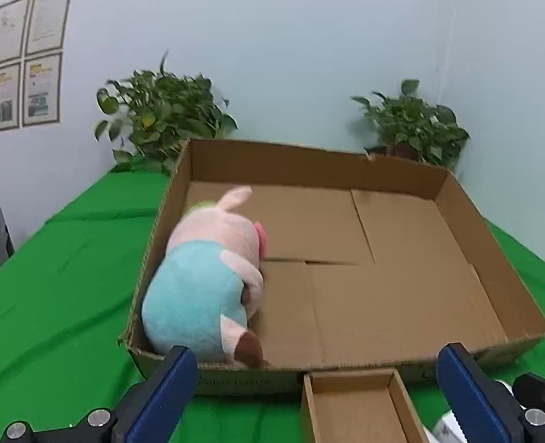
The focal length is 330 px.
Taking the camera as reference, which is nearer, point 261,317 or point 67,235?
point 261,317

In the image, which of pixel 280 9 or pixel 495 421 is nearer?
pixel 495 421

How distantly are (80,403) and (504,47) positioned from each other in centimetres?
128.3

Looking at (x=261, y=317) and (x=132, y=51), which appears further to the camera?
(x=132, y=51)

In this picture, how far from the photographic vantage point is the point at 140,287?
27.5cm

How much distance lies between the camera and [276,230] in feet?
1.476

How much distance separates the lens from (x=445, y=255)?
1.480 ft

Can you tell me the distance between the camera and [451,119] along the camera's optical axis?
3.431 ft

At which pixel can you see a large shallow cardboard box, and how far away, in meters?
(504, 279), 0.372 meters

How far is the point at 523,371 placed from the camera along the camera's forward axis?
299 millimetres

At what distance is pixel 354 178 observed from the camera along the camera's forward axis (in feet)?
1.740

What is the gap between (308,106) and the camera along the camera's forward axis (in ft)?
4.032

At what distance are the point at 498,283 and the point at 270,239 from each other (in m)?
0.327

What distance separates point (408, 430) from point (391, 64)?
1288mm

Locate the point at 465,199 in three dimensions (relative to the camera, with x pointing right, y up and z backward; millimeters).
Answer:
(312, 42, -477)

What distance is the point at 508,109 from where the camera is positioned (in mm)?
785

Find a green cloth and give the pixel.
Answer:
(45, 311)

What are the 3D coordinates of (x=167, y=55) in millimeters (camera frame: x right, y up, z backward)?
(-412, 632, -1110)

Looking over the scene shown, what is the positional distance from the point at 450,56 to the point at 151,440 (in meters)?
1.428

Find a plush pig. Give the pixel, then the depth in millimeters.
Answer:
(206, 279), 260 millimeters
